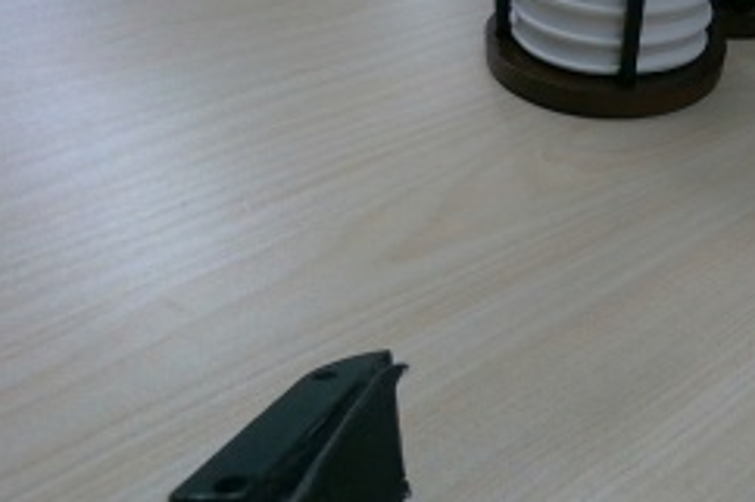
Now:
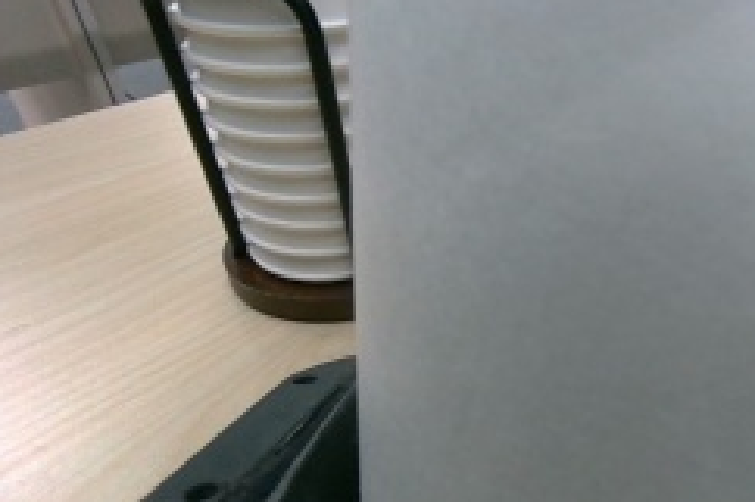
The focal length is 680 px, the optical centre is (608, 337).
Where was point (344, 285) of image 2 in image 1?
[611, 79]
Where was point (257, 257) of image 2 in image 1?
[522, 38]
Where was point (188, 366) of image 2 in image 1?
[450, 131]
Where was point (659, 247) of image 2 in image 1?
out of view
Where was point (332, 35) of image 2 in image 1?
out of view
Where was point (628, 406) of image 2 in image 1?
out of view
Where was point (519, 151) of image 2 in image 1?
out of view
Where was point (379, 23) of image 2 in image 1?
out of view
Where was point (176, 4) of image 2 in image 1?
out of view
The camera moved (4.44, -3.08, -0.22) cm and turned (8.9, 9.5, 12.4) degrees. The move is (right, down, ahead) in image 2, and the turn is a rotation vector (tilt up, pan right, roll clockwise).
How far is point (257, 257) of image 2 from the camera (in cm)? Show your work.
Match in image 1: (522, 38)
Lens distortion: small
Without the rotation = (522, 38) rotated by (-8.9, -9.5, -12.4) degrees = (361, 183)
Shift in x = 361 − 257 = 104 px
Pixels from centre = 361 − 608 = -247 px
Depth = (focal length × move right − pixels from centre × move ahead) ÷ shift = (680 × 4.44 − (-247) × (-0.22)) ÷ 104 = (3019.2 − 54.34) ÷ 104 = 2964.86 ÷ 104 = 28.5 cm
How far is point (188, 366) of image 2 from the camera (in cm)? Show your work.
Match in image 1: (450, 131)
Lens distortion: small
Without the rotation = (450, 131) rotated by (-8.9, -9.5, -12.4) degrees = (302, 284)
Shift in x = 302 − 188 = 114 px
Pixels from centre = 302 − 608 = -306 px
Depth = (focal length × move right − pixels from centre × move ahead) ÷ shift = (680 × 4.44 − (-306) × (-0.22)) ÷ 114 = (3019.2 − 67.32) ÷ 114 = 2951.88 ÷ 114 = 25.9 cm
